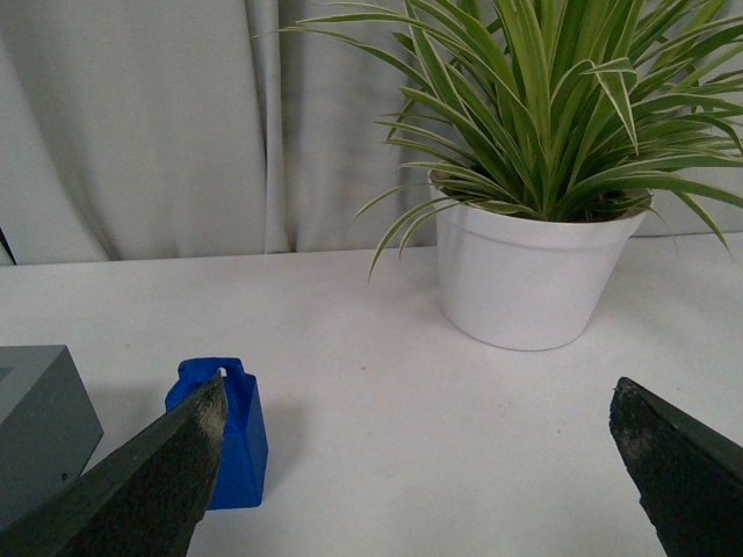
Q: how far the white pot at (528, 273) from gripper fingers
(Unit: centimetres) A rough figure will do. Return JSON.
A: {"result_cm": 29}
